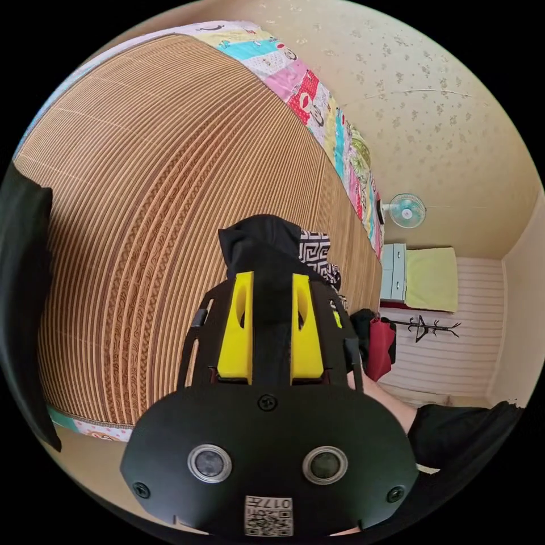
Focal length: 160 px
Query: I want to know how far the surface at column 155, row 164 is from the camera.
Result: 14.5 centimeters
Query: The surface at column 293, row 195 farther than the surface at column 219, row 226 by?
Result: 12.1 centimeters
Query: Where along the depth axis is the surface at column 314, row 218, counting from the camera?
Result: 42.9 centimeters
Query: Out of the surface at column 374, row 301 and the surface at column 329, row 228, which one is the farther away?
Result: the surface at column 374, row 301
